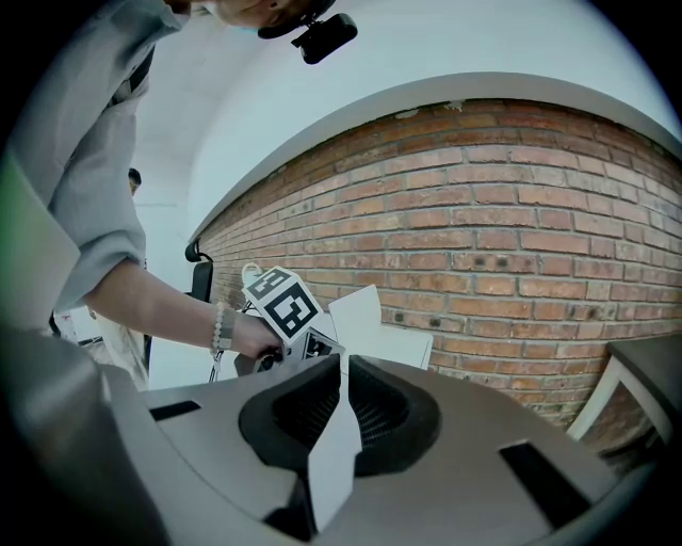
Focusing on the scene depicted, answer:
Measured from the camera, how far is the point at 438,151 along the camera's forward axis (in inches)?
14.55

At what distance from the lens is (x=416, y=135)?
39.4cm

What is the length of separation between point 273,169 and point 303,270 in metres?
0.545

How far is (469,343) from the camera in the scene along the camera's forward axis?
0.371 meters

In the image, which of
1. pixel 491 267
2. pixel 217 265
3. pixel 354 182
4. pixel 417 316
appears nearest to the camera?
pixel 491 267

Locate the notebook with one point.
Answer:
(378, 326)

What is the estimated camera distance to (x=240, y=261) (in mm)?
1145

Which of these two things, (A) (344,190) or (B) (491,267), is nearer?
(B) (491,267)

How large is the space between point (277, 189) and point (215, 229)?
1.272 m

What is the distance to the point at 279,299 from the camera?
18.0 centimetres

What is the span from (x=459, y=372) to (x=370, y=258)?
46.8 cm

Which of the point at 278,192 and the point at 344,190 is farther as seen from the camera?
the point at 278,192

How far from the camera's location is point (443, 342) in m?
0.414

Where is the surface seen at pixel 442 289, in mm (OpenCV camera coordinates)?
(281, 47, 410)

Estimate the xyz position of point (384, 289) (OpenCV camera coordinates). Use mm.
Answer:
(134, 54, 511)

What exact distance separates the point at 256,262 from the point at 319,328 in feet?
2.300

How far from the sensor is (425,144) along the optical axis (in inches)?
15.15

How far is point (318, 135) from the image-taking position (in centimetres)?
49.8
